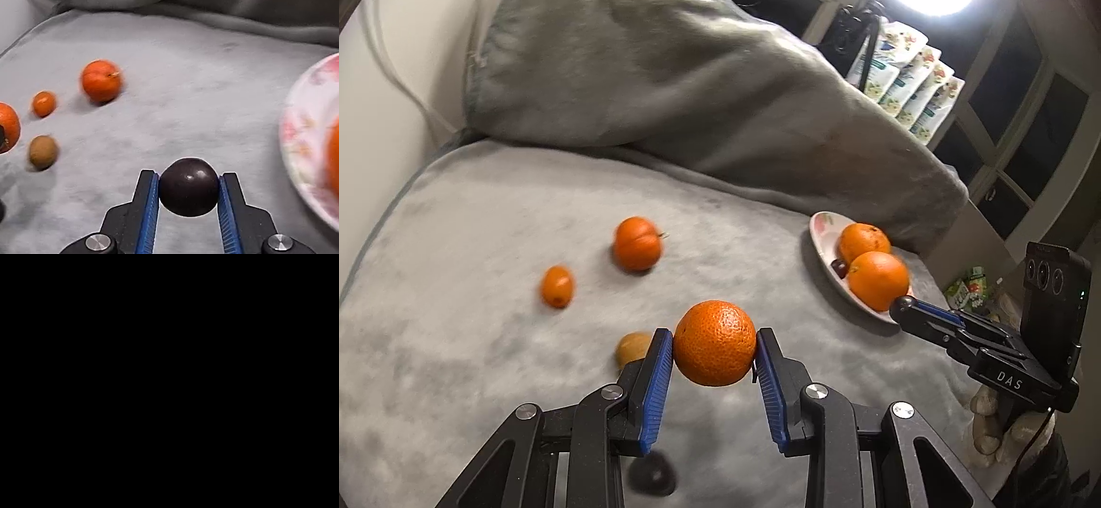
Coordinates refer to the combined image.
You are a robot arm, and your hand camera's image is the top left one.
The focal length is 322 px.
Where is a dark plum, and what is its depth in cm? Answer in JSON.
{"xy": [189, 194], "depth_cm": 11.3}
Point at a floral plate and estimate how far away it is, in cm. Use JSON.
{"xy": [306, 105], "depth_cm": 21.7}
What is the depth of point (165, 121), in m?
0.272
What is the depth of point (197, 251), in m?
0.181
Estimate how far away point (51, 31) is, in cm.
45.9
